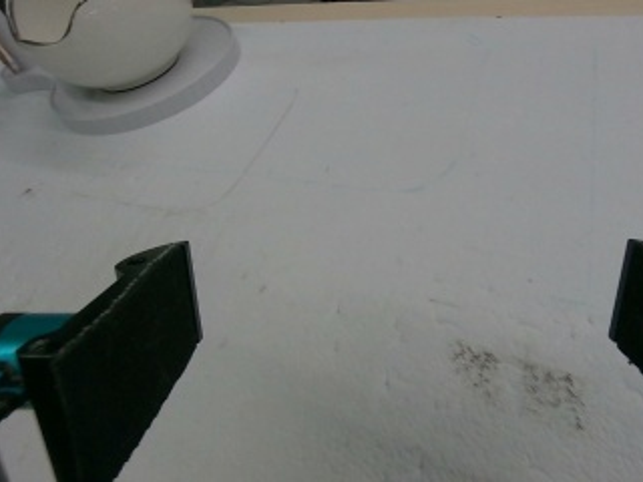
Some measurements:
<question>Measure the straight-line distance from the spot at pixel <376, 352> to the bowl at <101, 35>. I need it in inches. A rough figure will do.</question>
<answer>11 inches</answer>
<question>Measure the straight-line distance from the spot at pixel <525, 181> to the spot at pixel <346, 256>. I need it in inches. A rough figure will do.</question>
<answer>4 inches</answer>
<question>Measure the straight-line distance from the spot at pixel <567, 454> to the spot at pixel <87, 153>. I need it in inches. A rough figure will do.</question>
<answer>14 inches</answer>
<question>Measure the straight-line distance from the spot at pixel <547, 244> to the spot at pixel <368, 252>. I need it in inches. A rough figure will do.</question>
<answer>3 inches</answer>
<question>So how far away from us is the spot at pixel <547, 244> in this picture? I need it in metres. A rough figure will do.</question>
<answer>0.20 metres</answer>
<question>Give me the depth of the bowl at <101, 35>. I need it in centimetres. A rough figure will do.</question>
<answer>31 centimetres</answer>
